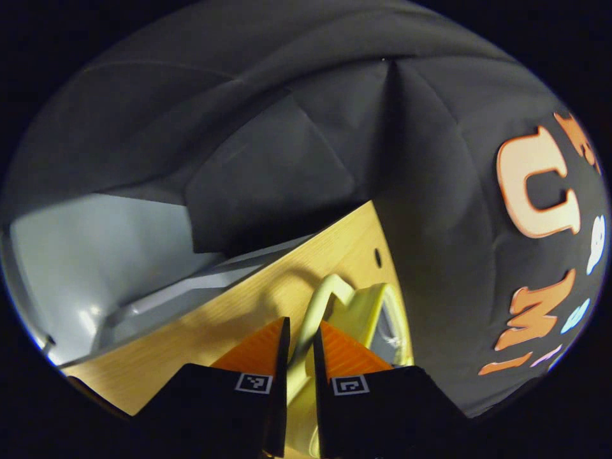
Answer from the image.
Looking at pixel <329, 240> and the table seen at <227, 318>, the camera sits closer to the table seen at <227, 318>.
The real-world distance between pixel <329, 240> and the table seen at <227, 318> is approximately 195 millimeters.
Comparing pixel <357, 293> with pixel <269, 141>, the object at greater depth is pixel <269, 141>.
